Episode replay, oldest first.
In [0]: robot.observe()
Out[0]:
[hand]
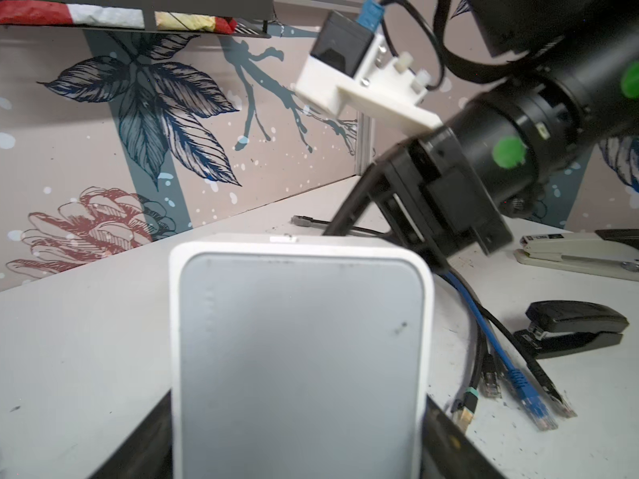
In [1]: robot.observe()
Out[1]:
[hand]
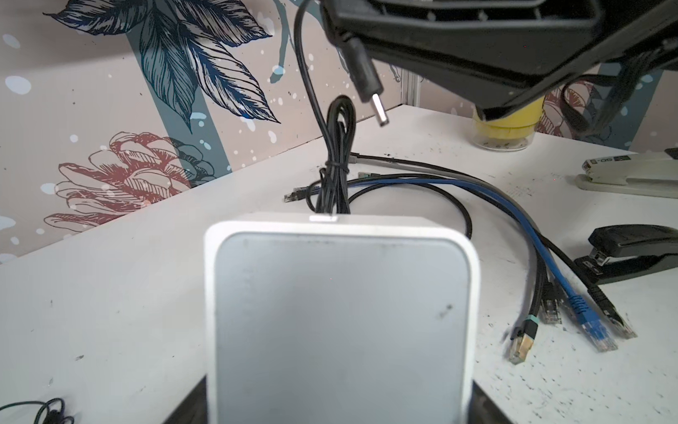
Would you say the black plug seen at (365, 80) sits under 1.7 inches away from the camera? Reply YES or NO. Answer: NO
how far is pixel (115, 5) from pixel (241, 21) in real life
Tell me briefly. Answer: Around 7.7 inches, point to point.
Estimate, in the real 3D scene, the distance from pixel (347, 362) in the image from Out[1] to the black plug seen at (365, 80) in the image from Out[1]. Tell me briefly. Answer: It's about 3.0 inches.
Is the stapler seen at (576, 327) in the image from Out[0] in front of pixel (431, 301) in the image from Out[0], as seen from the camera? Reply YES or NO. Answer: NO
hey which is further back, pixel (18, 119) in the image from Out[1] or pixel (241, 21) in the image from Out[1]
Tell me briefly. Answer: Pixel (241, 21) in the image from Out[1] is deeper.
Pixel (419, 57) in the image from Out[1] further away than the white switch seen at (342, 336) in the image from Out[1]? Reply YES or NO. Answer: YES
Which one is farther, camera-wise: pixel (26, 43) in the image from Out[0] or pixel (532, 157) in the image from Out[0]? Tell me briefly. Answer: It would be pixel (26, 43) in the image from Out[0].
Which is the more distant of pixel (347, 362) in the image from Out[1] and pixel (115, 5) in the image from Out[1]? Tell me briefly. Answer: That's pixel (115, 5) in the image from Out[1].
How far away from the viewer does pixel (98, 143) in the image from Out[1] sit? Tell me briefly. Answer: 18.0 inches or so.
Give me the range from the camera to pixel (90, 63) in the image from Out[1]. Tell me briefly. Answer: It's 16.6 inches away.
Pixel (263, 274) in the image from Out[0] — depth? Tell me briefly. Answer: 2.7 inches from the camera.
